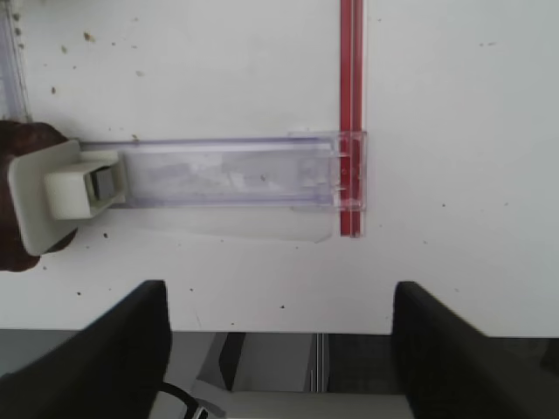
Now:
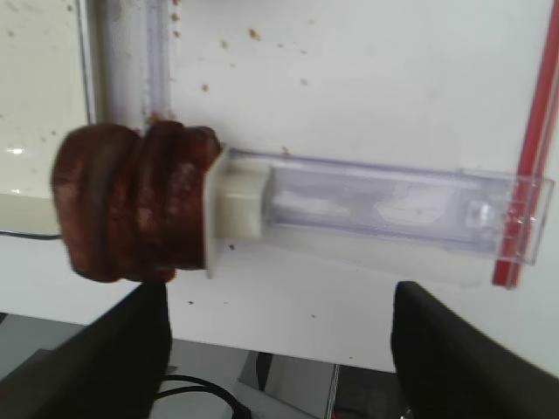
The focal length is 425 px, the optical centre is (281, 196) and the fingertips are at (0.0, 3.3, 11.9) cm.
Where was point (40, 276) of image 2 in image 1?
out of view
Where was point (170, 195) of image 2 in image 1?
out of view
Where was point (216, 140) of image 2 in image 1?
[58, 135]
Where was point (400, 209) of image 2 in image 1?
[246, 178]
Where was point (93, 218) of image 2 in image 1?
out of view
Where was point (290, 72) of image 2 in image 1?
[126, 66]
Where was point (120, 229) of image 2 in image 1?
out of view
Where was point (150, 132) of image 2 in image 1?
out of view
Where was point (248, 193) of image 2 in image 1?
[72, 175]
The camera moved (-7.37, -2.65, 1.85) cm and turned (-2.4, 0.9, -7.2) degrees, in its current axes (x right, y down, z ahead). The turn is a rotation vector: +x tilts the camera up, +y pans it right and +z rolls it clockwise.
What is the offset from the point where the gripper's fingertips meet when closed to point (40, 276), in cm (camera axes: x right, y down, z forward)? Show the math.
Match in image 1: out of view, so can't triangulate
Depth ~ 22.7 cm
Right of the camera ~ -12.7 cm
Down from the camera ~ 4.2 cm
Offset = (right, down, depth) - fingertips = (-12.7, 4.2, 22.7) - (0.0, 3.3, 11.9) = (-12.7, 0.9, 10.8) cm
Would closing now pinch that exact spot? no
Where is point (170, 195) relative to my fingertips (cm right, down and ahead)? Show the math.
Match in image 1: out of view, so can't triangulate
Depth ~ 14.4 cm
Right of the camera = (x - centre x) * depth / focal length = (170 - 281) * 14.4 / 425 = -3.8 cm
Down from the camera = (y - centre y) * depth / focal length = (195 - 196) * 14.4 / 425 = 0.0 cm
Offset = (right, down, depth) - fingertips = (-3.8, 0.0, 14.4) - (0.0, 3.3, 11.9) = (-3.8, -3.3, 2.5) cm
Would closing now pinch that exact spot? no
